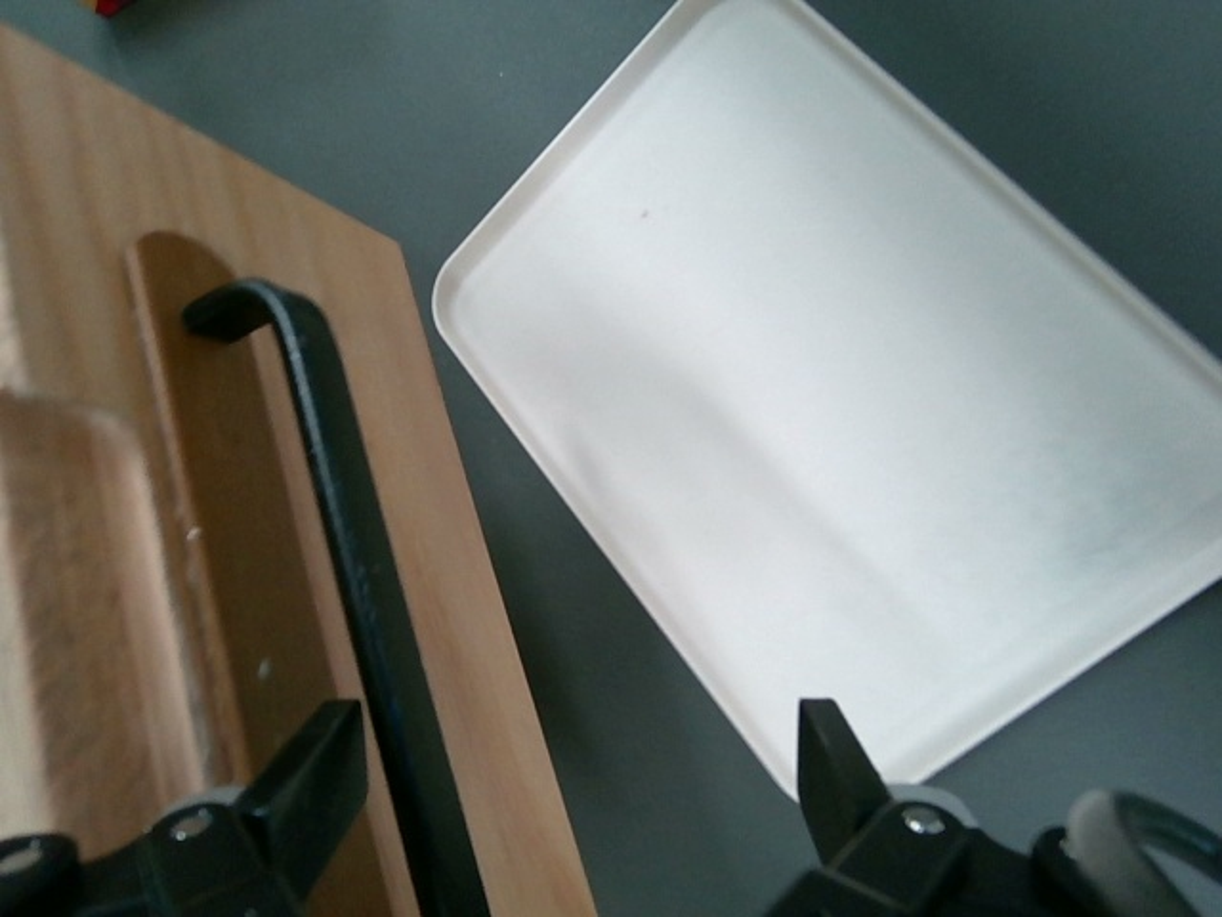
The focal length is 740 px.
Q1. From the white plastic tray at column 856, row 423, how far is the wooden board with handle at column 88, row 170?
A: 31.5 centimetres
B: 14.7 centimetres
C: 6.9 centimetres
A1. A

